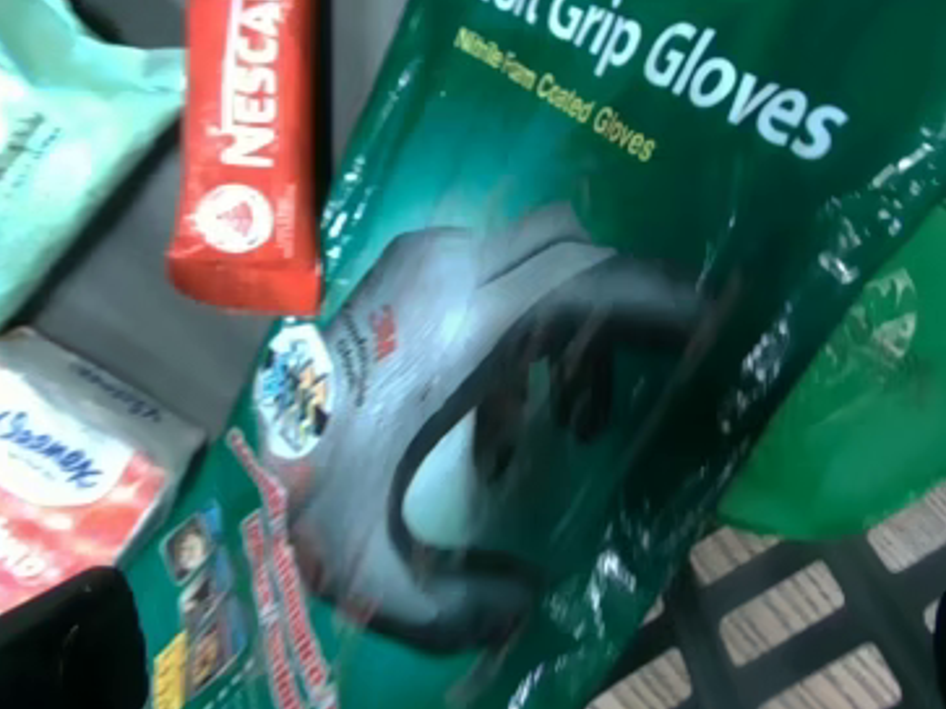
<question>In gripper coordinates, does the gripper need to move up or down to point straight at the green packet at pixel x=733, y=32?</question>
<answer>up</answer>
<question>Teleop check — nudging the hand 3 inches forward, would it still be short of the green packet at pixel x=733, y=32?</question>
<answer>no</answer>
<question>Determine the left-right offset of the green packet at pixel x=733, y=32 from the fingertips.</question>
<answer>1 inch to the right</answer>
